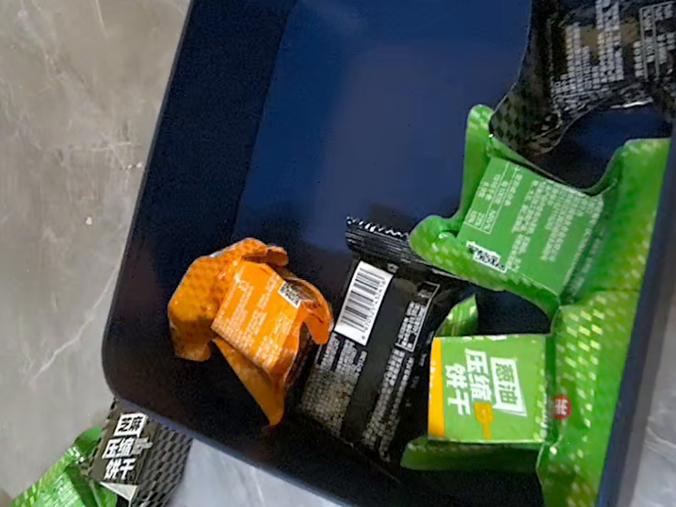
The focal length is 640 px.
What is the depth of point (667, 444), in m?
0.203
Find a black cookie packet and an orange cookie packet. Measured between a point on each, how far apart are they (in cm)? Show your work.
Black cookie packet: pixel (366, 376), depth: about 23.3 cm
Orange cookie packet: pixel (248, 309), depth: about 25.6 cm
Offset in the image plane: about 5.2 cm
Depth offset = 25.6 - 23.3 = 2.3 cm
Distance = sqrt(offset in the image plane^2 + depth offset^2) = sqrt(5.2^2 + 2.3^2) = 5.7 cm
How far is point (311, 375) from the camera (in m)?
0.246
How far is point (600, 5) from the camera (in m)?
0.214
